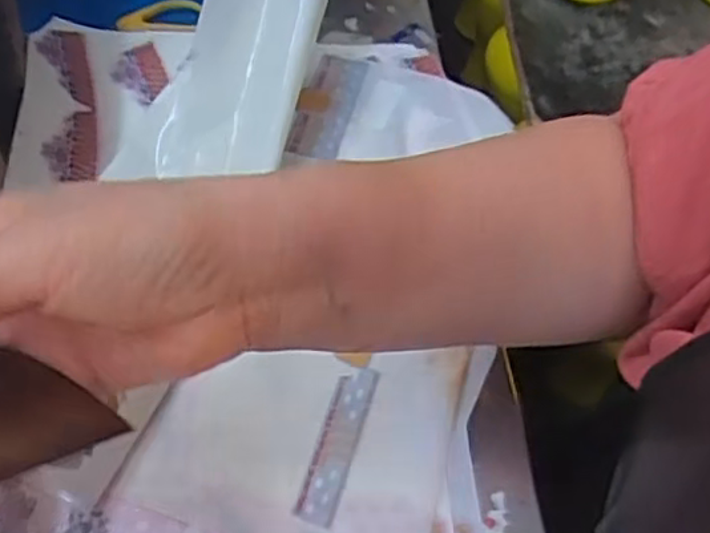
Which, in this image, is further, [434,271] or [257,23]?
[257,23]

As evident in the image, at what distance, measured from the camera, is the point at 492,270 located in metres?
0.32

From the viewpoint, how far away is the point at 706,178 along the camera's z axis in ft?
0.99

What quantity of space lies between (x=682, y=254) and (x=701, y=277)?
0.01 metres

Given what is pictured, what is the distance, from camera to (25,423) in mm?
229

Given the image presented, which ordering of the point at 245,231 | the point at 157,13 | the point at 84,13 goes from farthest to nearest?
the point at 84,13 → the point at 157,13 → the point at 245,231

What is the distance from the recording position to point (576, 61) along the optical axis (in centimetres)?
70.5

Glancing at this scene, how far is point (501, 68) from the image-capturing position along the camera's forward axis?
855mm

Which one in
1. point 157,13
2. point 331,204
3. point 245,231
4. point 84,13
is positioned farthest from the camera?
point 84,13

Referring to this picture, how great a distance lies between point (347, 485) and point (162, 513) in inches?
3.44

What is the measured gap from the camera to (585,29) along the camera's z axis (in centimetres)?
73.6

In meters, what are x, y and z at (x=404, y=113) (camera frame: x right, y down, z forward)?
(0.030, -0.097, 0.527)

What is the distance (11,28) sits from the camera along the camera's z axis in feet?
1.44

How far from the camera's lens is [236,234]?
23.0cm

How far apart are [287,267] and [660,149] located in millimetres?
158

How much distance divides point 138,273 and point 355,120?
0.33 meters

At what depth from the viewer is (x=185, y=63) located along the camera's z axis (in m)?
0.53

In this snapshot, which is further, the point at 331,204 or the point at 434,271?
the point at 434,271

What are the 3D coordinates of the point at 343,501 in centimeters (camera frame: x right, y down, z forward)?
(-0.6, 10.9, 37.5)

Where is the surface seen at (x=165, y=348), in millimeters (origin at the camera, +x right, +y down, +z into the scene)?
(-60, 26, 246)

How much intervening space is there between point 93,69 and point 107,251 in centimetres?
35.1

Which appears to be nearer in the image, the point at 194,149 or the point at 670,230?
the point at 670,230

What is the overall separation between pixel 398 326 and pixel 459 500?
0.13 m
